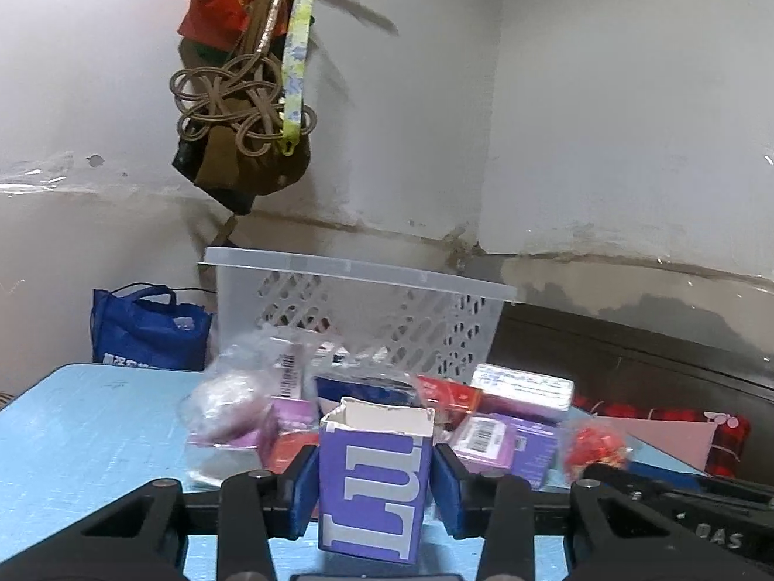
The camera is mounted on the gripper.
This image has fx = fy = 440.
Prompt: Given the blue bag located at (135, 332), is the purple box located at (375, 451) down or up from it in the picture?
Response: down

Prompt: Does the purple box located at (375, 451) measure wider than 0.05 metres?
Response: No.

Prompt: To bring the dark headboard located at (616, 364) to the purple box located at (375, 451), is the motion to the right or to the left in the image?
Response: left

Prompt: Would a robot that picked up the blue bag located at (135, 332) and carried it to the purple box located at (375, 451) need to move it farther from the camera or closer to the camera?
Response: closer

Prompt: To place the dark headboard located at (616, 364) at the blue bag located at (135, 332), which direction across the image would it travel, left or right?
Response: left

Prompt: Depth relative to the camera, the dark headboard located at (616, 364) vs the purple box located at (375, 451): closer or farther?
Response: farther

